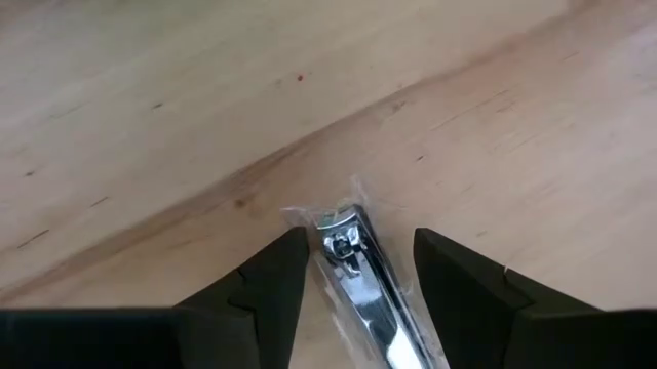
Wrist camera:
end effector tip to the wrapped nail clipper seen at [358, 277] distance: 1.0cm
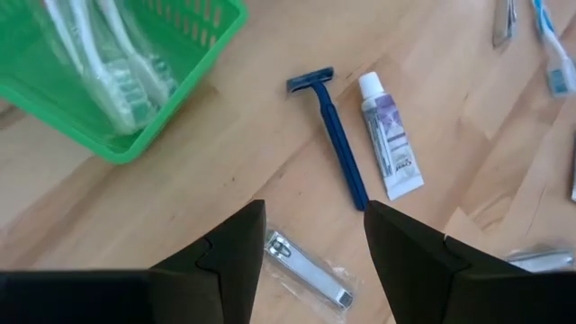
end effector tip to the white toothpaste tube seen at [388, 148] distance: 14.3cm
